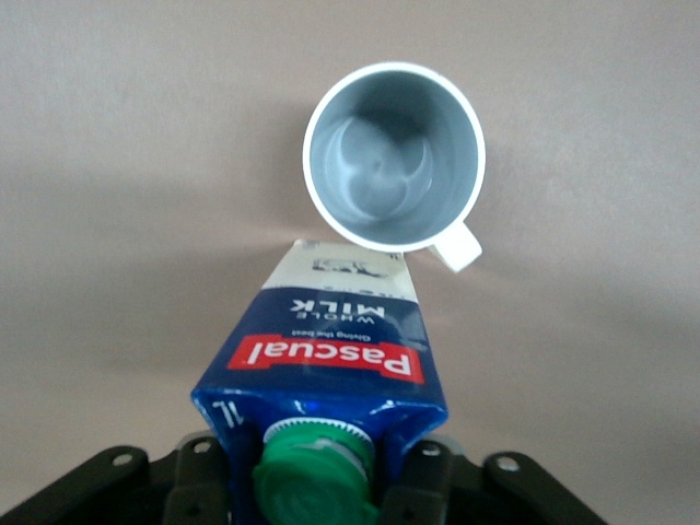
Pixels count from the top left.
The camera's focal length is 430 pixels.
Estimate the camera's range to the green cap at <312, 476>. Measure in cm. 10.6 cm
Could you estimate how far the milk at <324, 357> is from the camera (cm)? 12.4 cm
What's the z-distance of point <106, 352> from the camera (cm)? 30.7 cm
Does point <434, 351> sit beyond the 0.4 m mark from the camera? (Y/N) N
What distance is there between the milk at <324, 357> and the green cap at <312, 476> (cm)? 3.2 cm
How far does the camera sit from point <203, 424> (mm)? 320 mm
